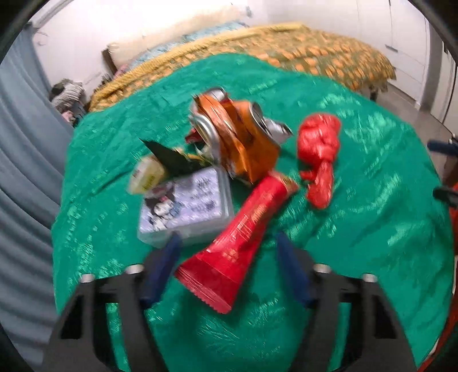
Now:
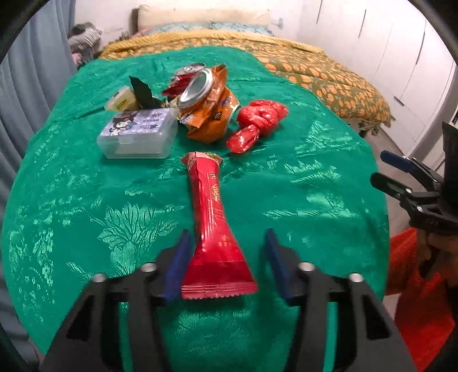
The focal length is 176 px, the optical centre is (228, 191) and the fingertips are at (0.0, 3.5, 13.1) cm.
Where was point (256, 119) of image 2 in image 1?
[323, 151]
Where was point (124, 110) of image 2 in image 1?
[155, 186]
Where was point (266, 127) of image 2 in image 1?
[334, 156]
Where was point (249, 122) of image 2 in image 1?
[318, 158]
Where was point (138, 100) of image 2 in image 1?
[167, 168]
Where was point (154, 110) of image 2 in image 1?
[195, 174]
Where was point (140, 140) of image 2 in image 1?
[202, 231]
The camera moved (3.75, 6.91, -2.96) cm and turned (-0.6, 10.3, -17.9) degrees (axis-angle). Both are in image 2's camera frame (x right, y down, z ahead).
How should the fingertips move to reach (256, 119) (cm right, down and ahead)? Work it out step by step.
In image 1: (323, 151)
Lens distortion: too large to triangulate
Estimated depth ≈ 18.8 cm
Right of the camera ≈ 3.2 cm
Down from the camera ≈ -8.3 cm
From the fingertips = (right, down, depth) - fingertips = (3.2, -8.3, 18.8) - (0.0, 3.5, 13.1) = (3.2, -11.8, 5.7) cm
If I closed now, would that point be between the fingertips? no
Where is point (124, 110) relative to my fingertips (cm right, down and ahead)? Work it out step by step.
In image 1: (155, 186)
Lens distortion: too large to triangulate
Estimated depth ≈ 17.3 cm
Right of the camera ≈ -12.9 cm
Down from the camera ≈ -10.1 cm
From the fingertips = (right, down, depth) - fingertips = (-12.9, -10.1, 17.3) - (0.0, 3.5, 13.1) = (-12.9, -13.6, 4.2) cm
If I closed now, would that point be between the fingertips? no
